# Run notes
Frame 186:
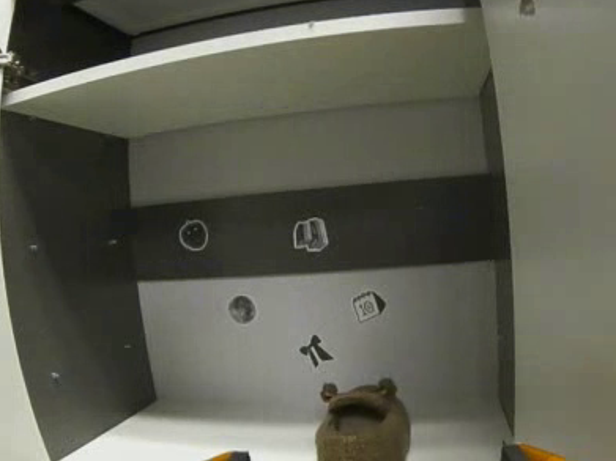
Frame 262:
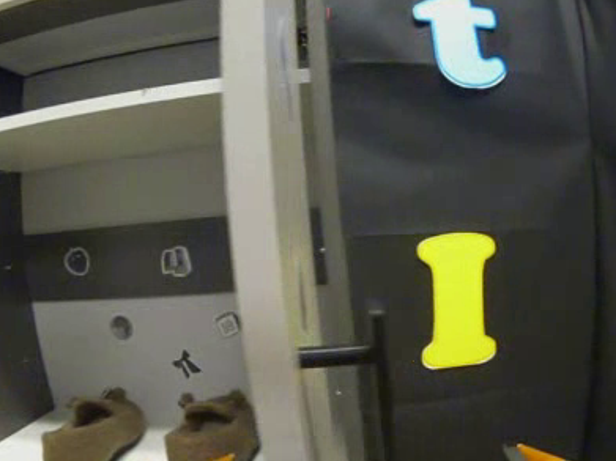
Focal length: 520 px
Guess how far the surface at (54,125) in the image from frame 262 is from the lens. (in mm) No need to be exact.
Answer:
463
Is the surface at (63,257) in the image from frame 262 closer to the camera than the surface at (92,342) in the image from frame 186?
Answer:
No
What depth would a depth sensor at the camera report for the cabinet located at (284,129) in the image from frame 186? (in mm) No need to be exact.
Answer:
666
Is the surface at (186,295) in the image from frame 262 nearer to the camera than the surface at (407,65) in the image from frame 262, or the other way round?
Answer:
surface at (186,295) in the image from frame 262
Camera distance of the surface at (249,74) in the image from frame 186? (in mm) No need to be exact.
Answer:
457
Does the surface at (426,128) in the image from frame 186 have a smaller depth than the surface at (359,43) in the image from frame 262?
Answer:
Yes
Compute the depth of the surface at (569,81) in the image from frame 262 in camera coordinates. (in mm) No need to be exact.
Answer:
955
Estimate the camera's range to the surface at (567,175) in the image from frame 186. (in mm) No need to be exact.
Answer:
190
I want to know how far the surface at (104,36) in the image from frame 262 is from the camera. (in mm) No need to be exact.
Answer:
588
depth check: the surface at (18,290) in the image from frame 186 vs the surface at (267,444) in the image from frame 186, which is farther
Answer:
surface at (267,444) in the image from frame 186
